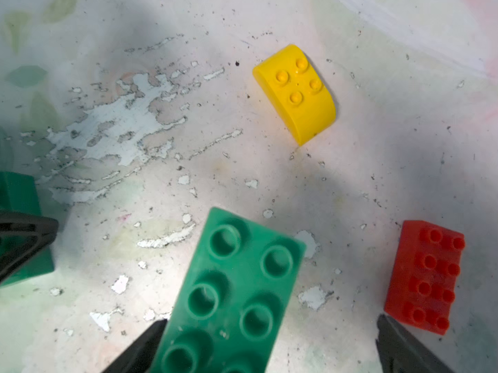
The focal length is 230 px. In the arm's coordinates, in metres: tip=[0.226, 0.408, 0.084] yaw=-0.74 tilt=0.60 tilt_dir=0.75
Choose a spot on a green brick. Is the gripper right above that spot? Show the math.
Green brick: pixel (221, 329)
Spot straight below the gripper: (268, 328)
Error right in the image ≈ -0.015 m
Error up in the image ≈ 0.011 m
Image right, in the arm's axes = (cos(yaw), sin(yaw)) = (cos(-0.74), sin(-0.74)) = (0.738, -0.674)
Image up, in the arm's axes = (-sin(yaw), cos(yaw)) = (0.674, 0.738)
Move = error right × image right + error up × image up = -0.015 × (0.738, -0.674) + 0.011 × (0.674, 0.738) = (-0.004, 0.018) m
New position = tip + move = (0.226, 0.408) + (-0.004, 0.018) = (0.222, 0.426) m
Distance to move = √((-0.004)² + 0.018²) = 0.018 m
Lined up (within 0.02 m)? 0.018 < 0.02, so yes
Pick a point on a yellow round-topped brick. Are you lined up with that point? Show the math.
Yellow round-topped brick: pixel (295, 90)
Spot straight below the gripper: (268, 328)
Error right in the image ≈ 0.021 m
Error up in the image ≈ 0.125 m
Image right, in the arm's axes = (cos(yaw), sin(yaw)) = (cos(-0.74), sin(-0.74)) = (0.738, -0.674)
Image up, in the arm's axes = (-sin(yaw), cos(yaw)) = (0.674, 0.738)
Move = error right × image right + error up × image up = 0.021 × (0.738, -0.674) + 0.125 × (0.674, 0.738) = (0.100, 0.078) m
New position = tip + move = (0.226, 0.408) + (0.100, 0.078) = (0.326, 0.486) m
Distance to move = √(0.100² + 0.078²) = 0.127 m
Lined up (within 0.02 m)? 0.127 ≥ 0.02, so no
